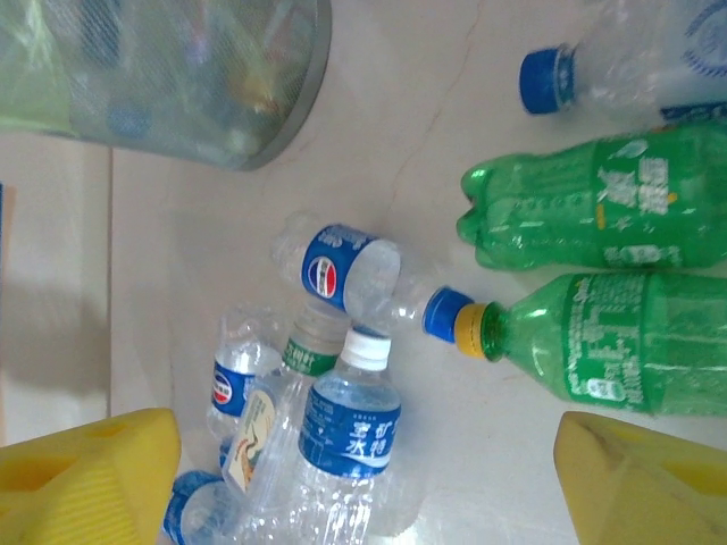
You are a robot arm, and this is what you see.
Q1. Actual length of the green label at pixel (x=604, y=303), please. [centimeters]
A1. About 5.5 cm.

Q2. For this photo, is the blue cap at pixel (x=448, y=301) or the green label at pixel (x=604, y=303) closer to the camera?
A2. The green label.

